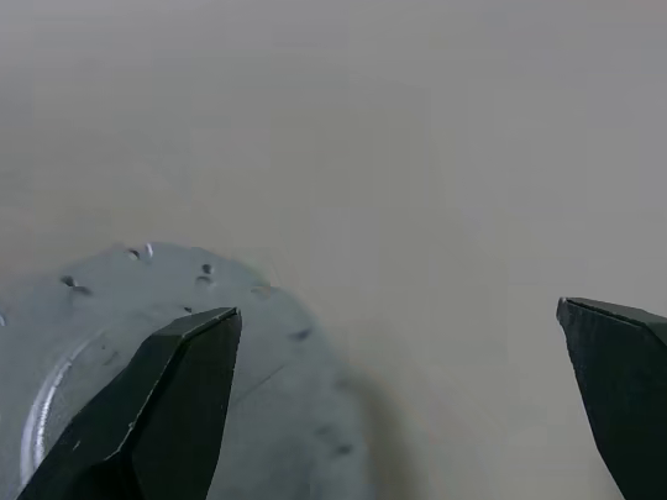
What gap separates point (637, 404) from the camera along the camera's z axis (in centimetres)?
7.4

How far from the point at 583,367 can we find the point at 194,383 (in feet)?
0.235

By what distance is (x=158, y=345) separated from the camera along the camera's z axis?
7.5 cm

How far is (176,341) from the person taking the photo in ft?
0.247

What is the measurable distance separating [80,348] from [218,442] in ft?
0.150

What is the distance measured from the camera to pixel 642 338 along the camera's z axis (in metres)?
0.074

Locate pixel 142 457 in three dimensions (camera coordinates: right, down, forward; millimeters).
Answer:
(-24, 26, 60)

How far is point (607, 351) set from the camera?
83mm

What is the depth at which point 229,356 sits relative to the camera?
0.094 metres

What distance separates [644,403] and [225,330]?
73 mm

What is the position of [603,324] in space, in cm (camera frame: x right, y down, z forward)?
(4.9, 1.3, 8.5)

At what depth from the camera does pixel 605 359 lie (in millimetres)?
84

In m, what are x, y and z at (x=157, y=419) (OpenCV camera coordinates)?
(-0.023, 0.023, 0.064)

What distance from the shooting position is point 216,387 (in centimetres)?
8.6

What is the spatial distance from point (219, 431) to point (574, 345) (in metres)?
0.071

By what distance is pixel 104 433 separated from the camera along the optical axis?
0.196 feet
